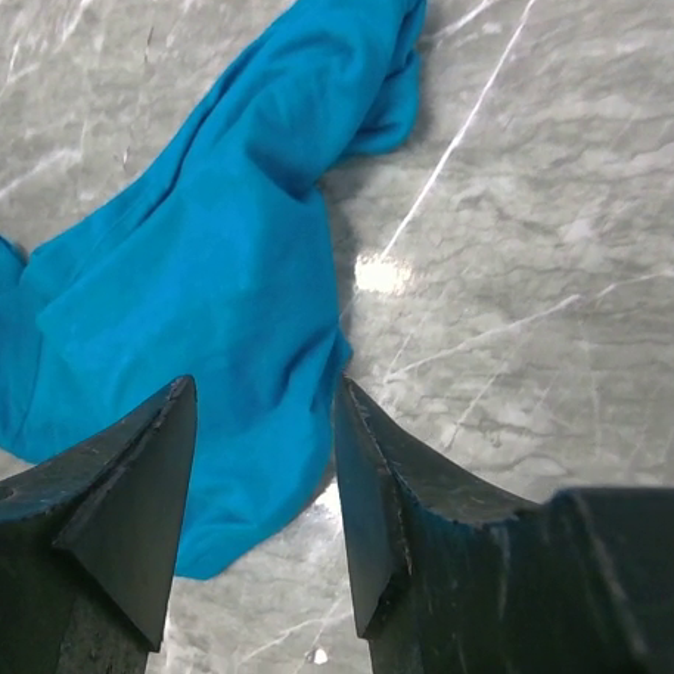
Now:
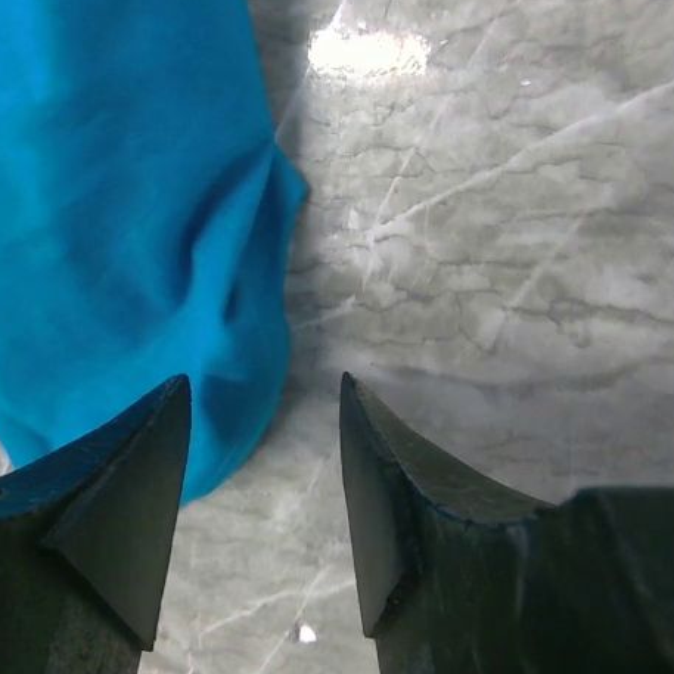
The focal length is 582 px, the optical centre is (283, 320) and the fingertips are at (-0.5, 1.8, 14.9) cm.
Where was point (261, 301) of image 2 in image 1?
[323, 408]
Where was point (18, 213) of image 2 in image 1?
[210, 341]
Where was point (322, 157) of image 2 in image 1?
[361, 335]
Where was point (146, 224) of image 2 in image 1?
[271, 356]
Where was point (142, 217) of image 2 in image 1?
[270, 352]
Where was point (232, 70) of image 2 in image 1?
[325, 287]
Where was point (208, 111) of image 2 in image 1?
[312, 305]
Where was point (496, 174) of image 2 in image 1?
[451, 352]
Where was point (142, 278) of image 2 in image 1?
[260, 387]
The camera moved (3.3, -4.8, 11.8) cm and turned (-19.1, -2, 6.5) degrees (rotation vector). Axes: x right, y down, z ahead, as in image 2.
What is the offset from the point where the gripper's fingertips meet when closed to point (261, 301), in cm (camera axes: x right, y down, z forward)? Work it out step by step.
Match in image 1: (323, 408)
Lens distortion: small
Corrected for the turn = (323, 408) rotated by (19.1, 2, -6.5) degrees = (343, 206)
Disparity in y = 206 − 301 = -95 px
Pixels from centre = 206 − 320 = -114 px
Depth = (focal length × move down − pixels from centre × move ahead) / disparity = (582 × (-4.8) − (-114) × 11.8) / (-95) = (-2793.6 − (-1345.2)) / (-95) = -1448.4 / (-95) = 15.2 cm
Right of the camera = (x − centre x) × depth / focal length = (261 − 283) × 15.2 / 582 = -0.6 cm
Down from the camera = (y − centre y) × depth / focal length = (301 − 320) × 15.2 / 582 = -0.5 cm
Offset = (right, down, depth) − fingertips = (-0.6, -0.5, 15.2) − (-0.5, 1.8, 14.9) = (-0.1, -2.3, 0.3) cm
Between the fingers? no
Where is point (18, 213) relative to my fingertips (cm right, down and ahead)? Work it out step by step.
Match in image 1: (210, 341)
Lens distortion: small
Corrected for the turn = (210, 341) rotated by (19.1, 2, -6.5) degrees = (220, 150)
Disparity in x = 220 − 18 = 202 px
Pixels from centre = 220 − 283 = -63 px
Depth = (focal length × move right − pixels from centre × move ahead) / disparity = (582 × 3.3 − (-63) × 11.8) / 202 = (1920.6 − (-743.4)) / 202 = 2664 / 202 = 13.2 cm
Right of the camera = (x − centre x) × depth / focal length = (18 − 283) × 13.2 / 582 = -6.0 cm
Down from the camera = (y − centre y) × depth / focal length = (213 − 320) × 13.2 / 582 = -2.4 cm
Offset = (right, down, depth) − fingertips = (-6.0, -2.4, 13.2) − (-0.5, 1.8, 14.9) = (-5.5, -4.2, -1.7) cm
Between the fingers? no
